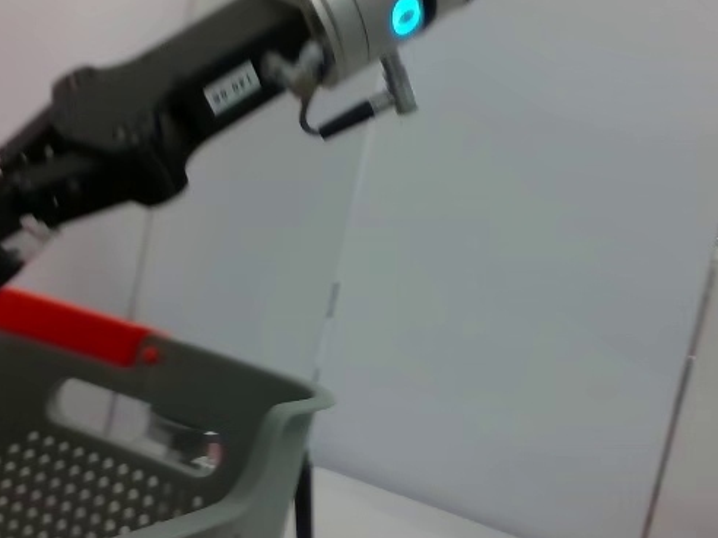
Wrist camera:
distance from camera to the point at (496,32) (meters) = 0.985
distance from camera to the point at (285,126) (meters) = 0.840
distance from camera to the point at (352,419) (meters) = 1.029
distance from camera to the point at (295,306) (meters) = 0.949
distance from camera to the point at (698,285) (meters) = 0.899
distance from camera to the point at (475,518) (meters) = 0.967
